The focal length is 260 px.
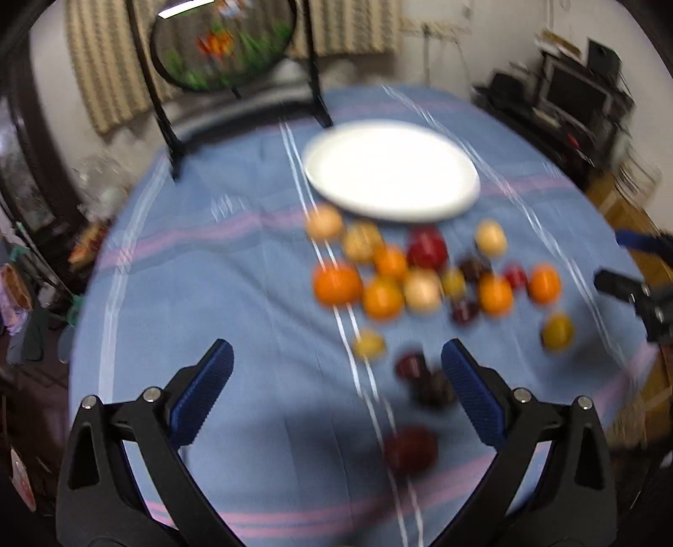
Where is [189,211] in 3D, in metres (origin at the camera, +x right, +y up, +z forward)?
(-0.231, 0.087, 0.353)

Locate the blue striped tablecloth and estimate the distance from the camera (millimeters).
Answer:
[219, 295], 260 millimeters

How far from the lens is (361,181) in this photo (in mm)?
352

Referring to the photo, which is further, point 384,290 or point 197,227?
point 197,227

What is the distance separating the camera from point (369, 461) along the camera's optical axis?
15.7 centimetres

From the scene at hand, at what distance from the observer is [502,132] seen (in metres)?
0.445

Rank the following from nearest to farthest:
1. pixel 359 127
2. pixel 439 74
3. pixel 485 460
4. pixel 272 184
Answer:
pixel 485 460, pixel 272 184, pixel 359 127, pixel 439 74

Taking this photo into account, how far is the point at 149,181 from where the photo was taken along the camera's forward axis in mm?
435

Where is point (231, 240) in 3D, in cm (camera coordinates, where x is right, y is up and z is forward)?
(-13.2, 3.4, 30.7)

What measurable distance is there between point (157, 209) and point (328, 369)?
391 mm

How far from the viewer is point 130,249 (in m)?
0.310

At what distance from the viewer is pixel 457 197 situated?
12.33 inches

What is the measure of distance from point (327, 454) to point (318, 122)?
0.592 metres

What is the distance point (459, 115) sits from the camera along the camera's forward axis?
48.7 centimetres

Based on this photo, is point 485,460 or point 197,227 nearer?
point 485,460

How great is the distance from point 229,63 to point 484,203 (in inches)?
20.80

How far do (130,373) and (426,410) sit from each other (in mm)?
307

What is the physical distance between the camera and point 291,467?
0.157 meters
